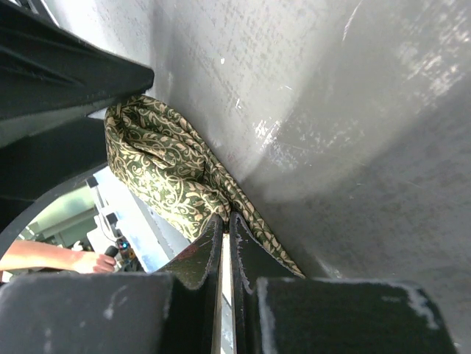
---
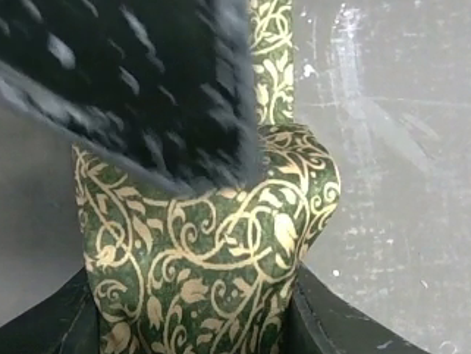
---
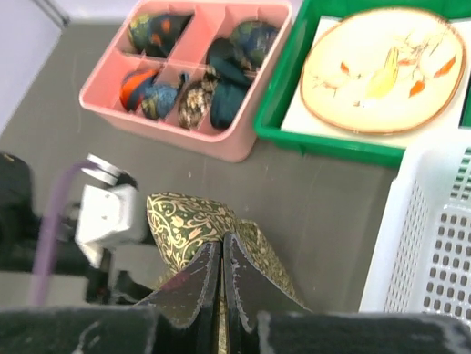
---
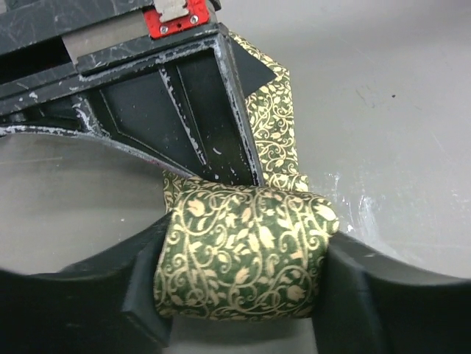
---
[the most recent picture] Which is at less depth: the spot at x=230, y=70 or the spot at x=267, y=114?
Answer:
The spot at x=230, y=70.
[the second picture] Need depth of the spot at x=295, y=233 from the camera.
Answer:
108 millimeters.
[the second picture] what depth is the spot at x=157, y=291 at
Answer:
105 millimeters.
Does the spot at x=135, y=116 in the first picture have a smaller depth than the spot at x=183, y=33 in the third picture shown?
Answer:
Yes.
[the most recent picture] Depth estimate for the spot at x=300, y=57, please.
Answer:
198 millimeters.
